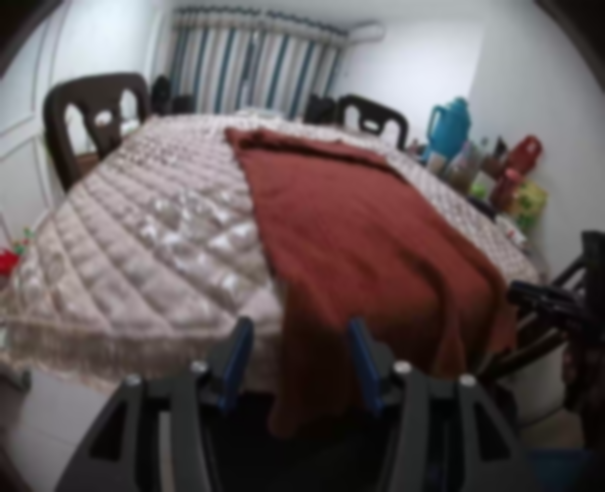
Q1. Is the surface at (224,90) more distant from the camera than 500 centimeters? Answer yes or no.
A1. No

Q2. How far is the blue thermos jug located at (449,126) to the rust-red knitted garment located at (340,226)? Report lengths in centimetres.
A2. 89.9

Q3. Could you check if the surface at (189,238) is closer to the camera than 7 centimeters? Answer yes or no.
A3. No

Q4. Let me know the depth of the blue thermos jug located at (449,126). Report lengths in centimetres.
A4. 67.8

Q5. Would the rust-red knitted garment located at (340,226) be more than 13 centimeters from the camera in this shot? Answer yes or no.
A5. Yes

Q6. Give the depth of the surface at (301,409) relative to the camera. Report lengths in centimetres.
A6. 11.6

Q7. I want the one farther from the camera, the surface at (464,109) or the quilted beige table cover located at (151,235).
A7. surface at (464,109)

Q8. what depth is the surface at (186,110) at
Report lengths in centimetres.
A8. 296.8

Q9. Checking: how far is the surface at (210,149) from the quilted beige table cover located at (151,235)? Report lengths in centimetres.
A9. 24.6

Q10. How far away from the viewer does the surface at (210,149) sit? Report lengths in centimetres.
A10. 34.2

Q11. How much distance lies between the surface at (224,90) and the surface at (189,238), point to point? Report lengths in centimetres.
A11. 449.7

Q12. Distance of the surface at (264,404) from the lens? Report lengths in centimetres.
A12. 11.6

